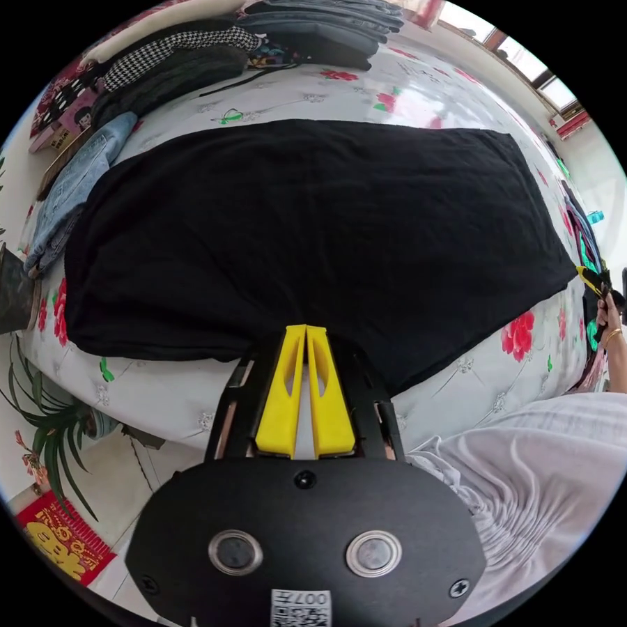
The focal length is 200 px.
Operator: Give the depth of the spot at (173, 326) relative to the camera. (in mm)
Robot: About 178 mm from the camera.
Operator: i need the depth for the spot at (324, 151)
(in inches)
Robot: Its depth is about 7.8 in.
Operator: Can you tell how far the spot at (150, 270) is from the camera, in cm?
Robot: About 17.3 cm from the camera.
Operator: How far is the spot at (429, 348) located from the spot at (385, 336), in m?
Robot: Looks like 0.060 m.
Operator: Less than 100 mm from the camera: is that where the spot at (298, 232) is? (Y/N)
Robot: N.
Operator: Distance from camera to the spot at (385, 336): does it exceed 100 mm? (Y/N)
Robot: Y.
